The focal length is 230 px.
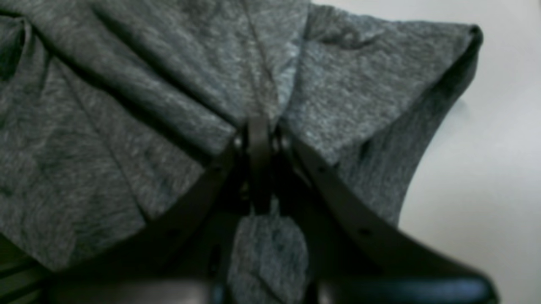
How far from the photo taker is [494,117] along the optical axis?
0.149 meters

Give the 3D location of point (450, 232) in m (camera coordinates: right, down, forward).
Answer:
(0.109, 0.049, 0.139)

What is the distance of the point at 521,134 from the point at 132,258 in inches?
8.69

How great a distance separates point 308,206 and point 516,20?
21.0 centimetres

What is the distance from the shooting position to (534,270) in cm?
14.0

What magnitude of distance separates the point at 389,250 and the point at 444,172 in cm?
12.2

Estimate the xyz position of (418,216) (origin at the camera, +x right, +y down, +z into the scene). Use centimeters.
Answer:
(8.9, 3.9, 13.8)

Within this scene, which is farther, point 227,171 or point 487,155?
point 487,155

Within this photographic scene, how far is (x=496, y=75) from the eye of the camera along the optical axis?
0.153 metres

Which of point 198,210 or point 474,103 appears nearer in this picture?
point 198,210

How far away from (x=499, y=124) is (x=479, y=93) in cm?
2.4

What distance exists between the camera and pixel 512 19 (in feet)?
0.519

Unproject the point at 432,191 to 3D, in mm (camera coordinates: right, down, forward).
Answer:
(99, 24, 141)

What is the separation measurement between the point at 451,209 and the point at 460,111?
2.46 inches

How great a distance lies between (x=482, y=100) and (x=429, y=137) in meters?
0.050

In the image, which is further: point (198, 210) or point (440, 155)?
point (440, 155)

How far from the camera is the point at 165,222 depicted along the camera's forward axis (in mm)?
60

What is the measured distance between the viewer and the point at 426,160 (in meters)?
0.140

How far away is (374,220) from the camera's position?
0.060 meters

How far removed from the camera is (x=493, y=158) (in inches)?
5.74

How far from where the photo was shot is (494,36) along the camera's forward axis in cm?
15.6
